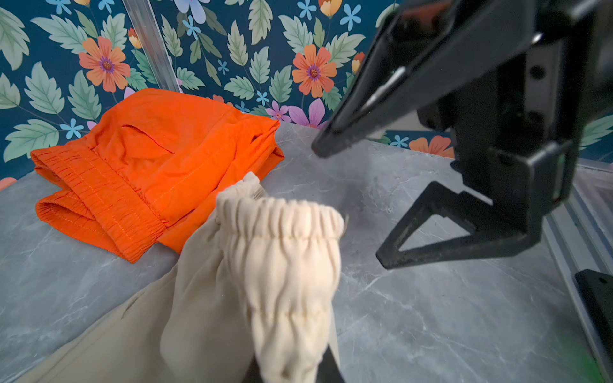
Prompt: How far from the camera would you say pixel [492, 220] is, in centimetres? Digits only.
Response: 13.1

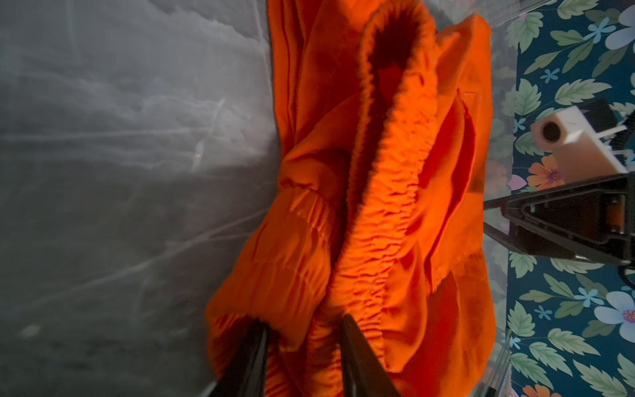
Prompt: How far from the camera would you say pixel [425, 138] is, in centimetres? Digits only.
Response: 9.4

